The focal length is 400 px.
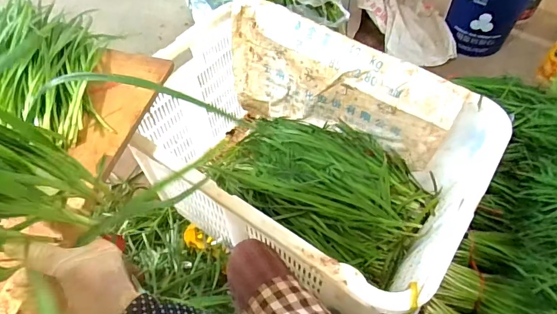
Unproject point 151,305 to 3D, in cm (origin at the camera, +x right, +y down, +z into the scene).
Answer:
(-10.5, 12.3, 32.4)

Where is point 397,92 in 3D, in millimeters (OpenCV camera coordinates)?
(240, -131, 808)

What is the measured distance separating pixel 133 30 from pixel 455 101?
1.49 m

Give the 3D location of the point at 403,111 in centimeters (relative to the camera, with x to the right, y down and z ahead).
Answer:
(25.9, -9.5, 83.0)

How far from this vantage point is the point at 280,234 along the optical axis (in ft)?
1.94

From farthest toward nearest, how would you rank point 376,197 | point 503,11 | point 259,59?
point 503,11 > point 259,59 > point 376,197

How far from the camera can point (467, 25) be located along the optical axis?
155.2cm

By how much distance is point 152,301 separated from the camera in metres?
0.33

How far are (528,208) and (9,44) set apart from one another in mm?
1173

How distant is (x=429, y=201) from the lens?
34.25 inches

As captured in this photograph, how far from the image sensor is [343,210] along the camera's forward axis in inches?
33.68

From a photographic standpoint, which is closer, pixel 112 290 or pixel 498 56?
pixel 112 290

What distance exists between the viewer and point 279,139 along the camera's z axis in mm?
1094

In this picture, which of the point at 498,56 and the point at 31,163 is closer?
the point at 31,163

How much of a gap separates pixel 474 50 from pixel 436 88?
3.381 ft

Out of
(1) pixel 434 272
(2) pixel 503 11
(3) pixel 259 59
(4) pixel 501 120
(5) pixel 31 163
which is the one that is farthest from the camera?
(2) pixel 503 11

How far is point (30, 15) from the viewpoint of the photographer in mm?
730

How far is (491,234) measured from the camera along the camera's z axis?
0.99 metres

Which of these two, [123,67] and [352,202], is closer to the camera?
[123,67]

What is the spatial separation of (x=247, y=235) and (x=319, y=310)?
227 mm

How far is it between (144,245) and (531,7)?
5.805 feet

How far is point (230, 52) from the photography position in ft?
3.31

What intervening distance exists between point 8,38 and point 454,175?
88.9 cm
